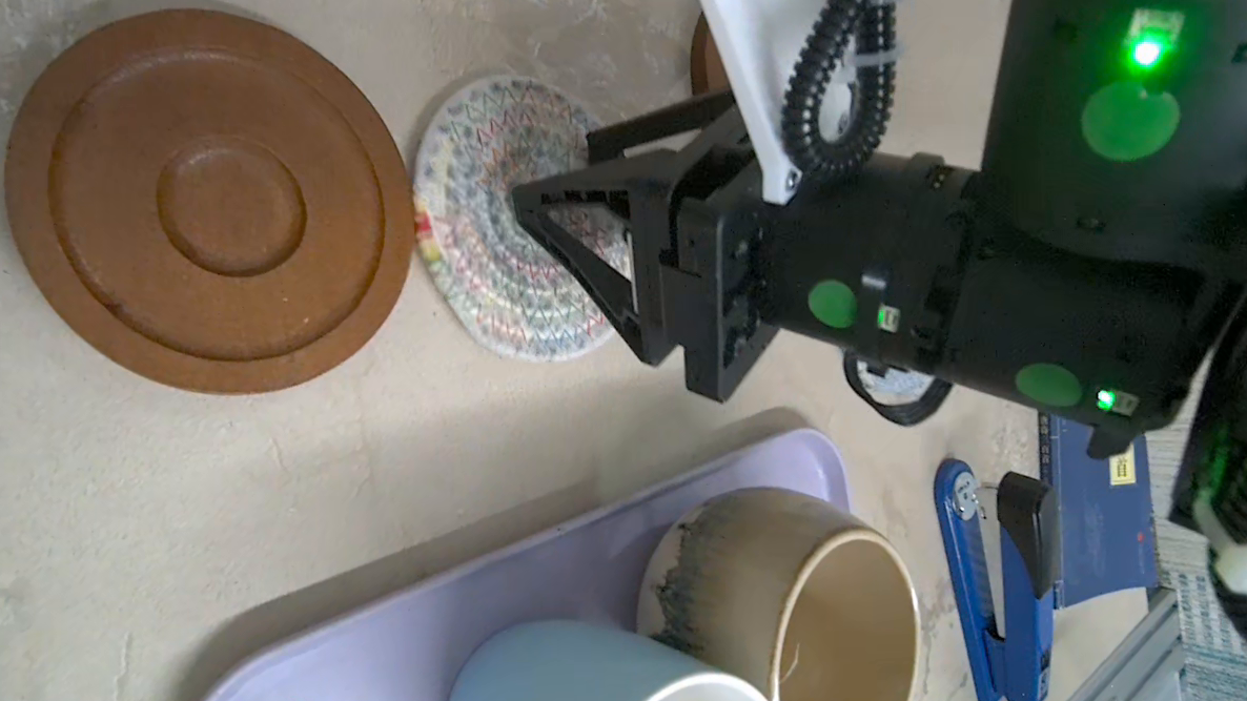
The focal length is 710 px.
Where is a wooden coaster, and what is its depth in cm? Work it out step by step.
Location: (208, 187)
Edges: (96, 347), (321, 58)
Apparent size = sqrt((321 - 96)^2 + (347 - 58)^2) = 366 px
True size ≈ 10.5 cm
Depth = focal length * true size / apparent size = 710 * 10.5 / 366 = 20.4 cm
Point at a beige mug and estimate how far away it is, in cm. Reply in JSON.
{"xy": [776, 590], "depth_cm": 23.7}
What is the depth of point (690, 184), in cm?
20.0
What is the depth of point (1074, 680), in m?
0.527
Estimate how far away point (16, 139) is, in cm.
18.6
